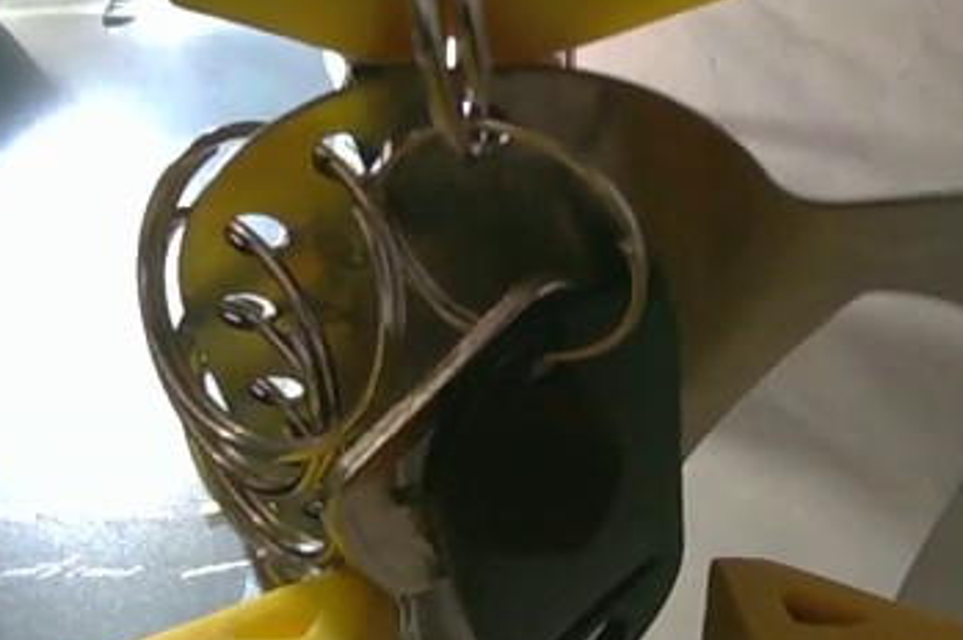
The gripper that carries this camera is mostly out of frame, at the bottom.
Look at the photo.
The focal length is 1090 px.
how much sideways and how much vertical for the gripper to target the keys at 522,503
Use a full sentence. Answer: To center the keys at 522,503 on the tool axis, the gripper moves 0.2 cm to the left and 1.7 cm up.
